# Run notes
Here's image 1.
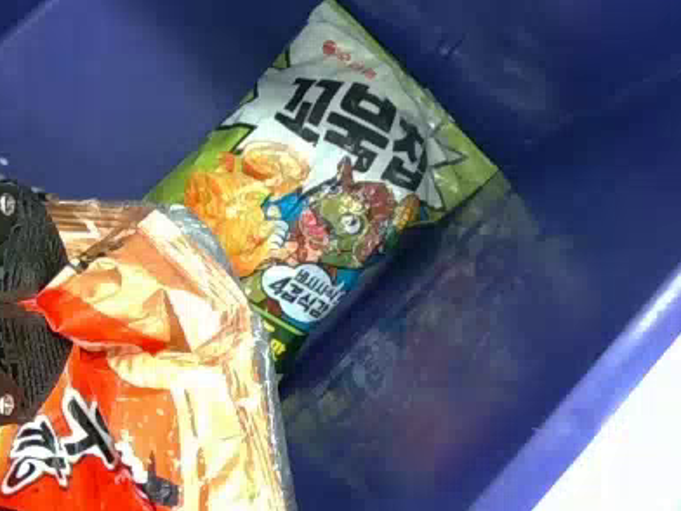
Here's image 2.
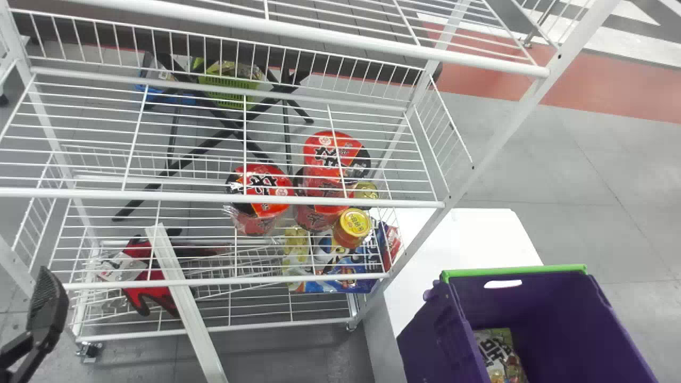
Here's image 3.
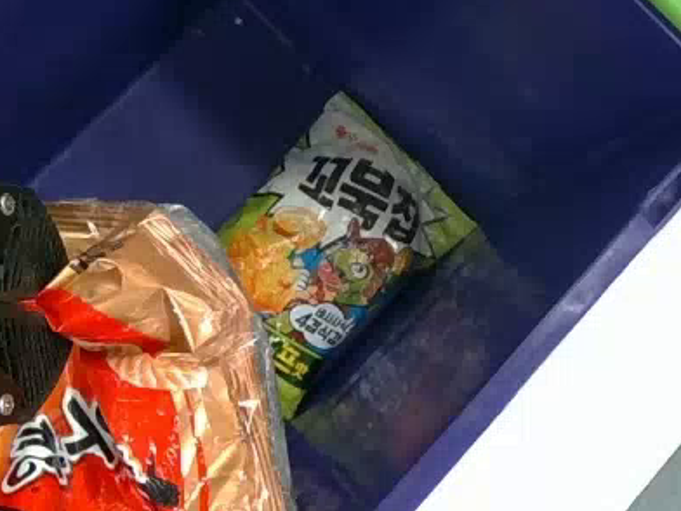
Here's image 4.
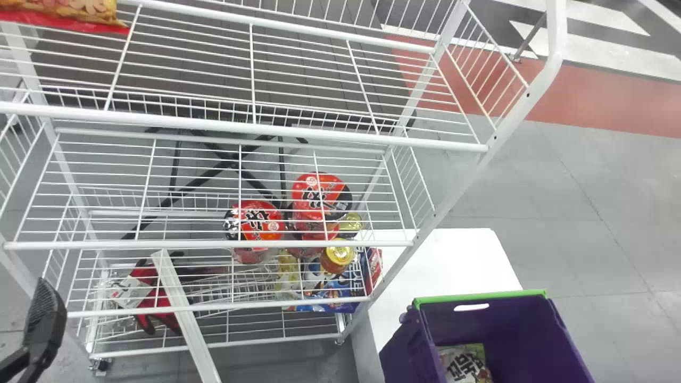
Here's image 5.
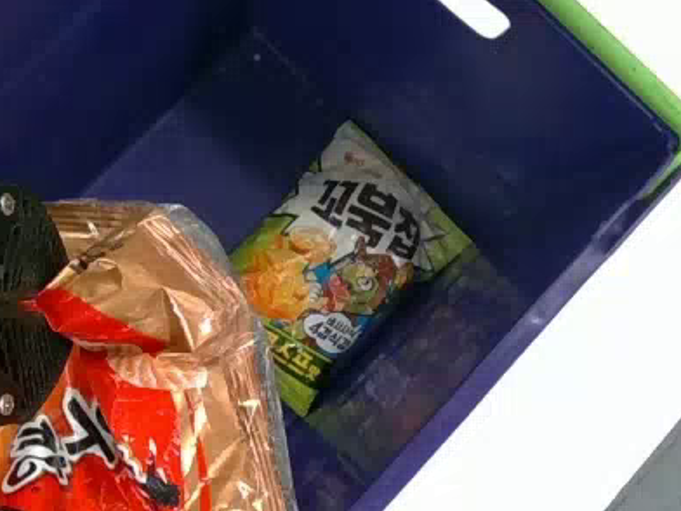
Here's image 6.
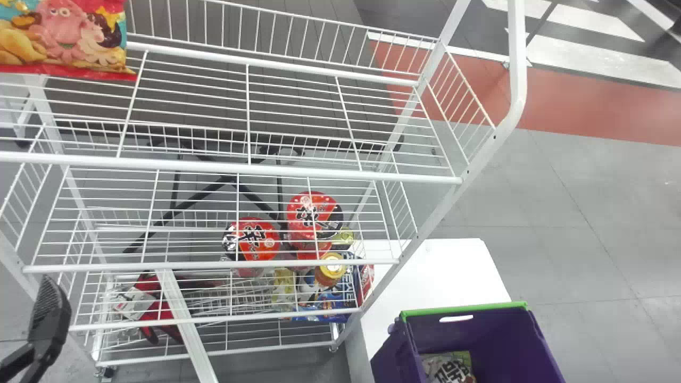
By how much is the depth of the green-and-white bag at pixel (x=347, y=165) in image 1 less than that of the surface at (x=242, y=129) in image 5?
7.5 cm
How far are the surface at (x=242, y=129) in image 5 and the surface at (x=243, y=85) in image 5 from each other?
2.6 cm
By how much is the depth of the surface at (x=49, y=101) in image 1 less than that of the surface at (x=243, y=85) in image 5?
7.2 cm
